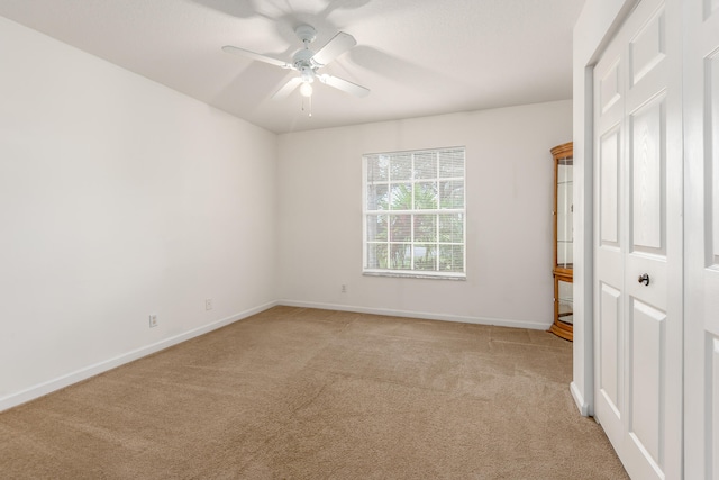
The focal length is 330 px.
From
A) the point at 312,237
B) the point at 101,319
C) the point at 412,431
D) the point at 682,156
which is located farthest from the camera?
the point at 312,237

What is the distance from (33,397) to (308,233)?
10.6 feet

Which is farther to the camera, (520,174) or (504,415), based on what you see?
(520,174)

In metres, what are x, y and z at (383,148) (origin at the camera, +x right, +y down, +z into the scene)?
(0.33, -1.23, 4.46)

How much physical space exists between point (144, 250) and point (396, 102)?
3.02m

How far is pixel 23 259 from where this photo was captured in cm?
229

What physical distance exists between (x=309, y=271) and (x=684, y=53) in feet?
14.2

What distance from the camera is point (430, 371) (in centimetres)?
272

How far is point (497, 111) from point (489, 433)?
346cm

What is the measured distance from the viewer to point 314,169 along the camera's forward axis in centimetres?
482

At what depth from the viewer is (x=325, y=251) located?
4.80 metres

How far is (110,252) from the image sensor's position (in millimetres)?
2832

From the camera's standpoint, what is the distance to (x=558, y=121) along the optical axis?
12.2 feet

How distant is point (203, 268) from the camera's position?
12.4ft

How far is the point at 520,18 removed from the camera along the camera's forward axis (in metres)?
2.23

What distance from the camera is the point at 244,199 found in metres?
4.39

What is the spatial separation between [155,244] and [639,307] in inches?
145

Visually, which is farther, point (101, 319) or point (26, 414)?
point (101, 319)

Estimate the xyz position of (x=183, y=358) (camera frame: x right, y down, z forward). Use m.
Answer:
(-1.61, 1.08, 3.04)

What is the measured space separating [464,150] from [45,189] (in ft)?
13.3

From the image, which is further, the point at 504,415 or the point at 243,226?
the point at 243,226

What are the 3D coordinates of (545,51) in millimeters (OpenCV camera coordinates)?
(1489, -1511, 2648)

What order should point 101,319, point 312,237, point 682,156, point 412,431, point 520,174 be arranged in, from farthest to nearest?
point 312,237 → point 520,174 → point 101,319 → point 412,431 → point 682,156
